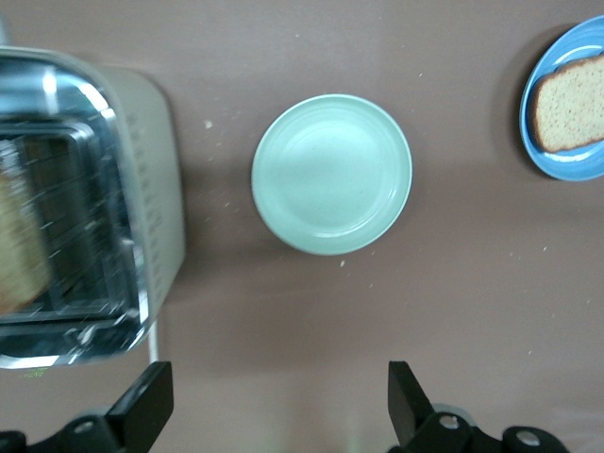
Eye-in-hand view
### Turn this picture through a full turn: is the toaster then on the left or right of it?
left

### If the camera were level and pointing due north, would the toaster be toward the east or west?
west

